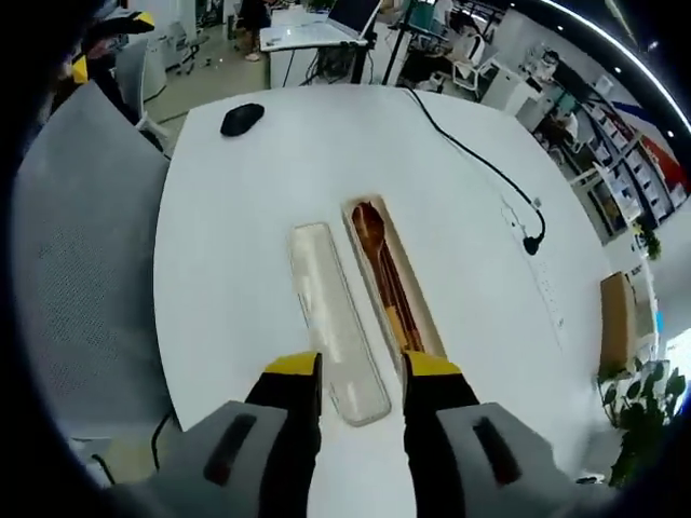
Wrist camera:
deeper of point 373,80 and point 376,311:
point 373,80
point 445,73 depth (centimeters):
162.6
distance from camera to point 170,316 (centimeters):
19.3
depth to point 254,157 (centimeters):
31.7
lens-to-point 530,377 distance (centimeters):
24.0
